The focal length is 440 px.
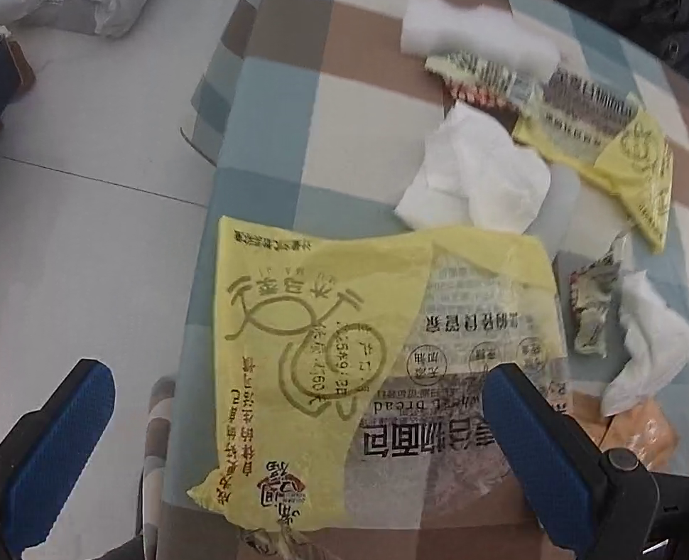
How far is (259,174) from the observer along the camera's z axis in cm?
16.8

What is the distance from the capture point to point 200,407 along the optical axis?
137 mm

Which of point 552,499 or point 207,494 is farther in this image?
point 207,494

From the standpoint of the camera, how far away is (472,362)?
150 mm

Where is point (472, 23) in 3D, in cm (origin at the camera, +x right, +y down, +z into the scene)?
(7.1, -13.2, 19.6)

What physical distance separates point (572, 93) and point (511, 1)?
0.329 ft

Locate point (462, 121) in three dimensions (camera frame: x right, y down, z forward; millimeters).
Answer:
(53, -68, 180)

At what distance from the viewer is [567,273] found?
0.197 metres

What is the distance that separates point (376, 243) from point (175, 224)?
513mm

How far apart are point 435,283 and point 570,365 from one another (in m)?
0.088

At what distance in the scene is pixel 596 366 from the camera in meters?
0.186

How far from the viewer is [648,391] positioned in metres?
0.173

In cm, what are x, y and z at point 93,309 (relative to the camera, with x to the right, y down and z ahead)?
(-34.2, 4.6, 53.0)

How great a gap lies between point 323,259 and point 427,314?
41 millimetres

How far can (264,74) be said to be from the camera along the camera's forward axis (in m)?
0.184

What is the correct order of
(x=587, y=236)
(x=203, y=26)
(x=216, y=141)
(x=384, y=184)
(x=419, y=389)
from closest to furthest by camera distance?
(x=419, y=389) < (x=384, y=184) < (x=587, y=236) < (x=216, y=141) < (x=203, y=26)

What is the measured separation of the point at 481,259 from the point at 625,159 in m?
0.142

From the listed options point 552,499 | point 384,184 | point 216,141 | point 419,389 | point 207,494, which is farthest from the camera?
point 216,141

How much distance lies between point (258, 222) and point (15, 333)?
21.41 inches

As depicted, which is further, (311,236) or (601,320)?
(601,320)

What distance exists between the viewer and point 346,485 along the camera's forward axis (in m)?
0.142

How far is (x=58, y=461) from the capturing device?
70mm

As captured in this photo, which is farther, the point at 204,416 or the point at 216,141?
the point at 216,141
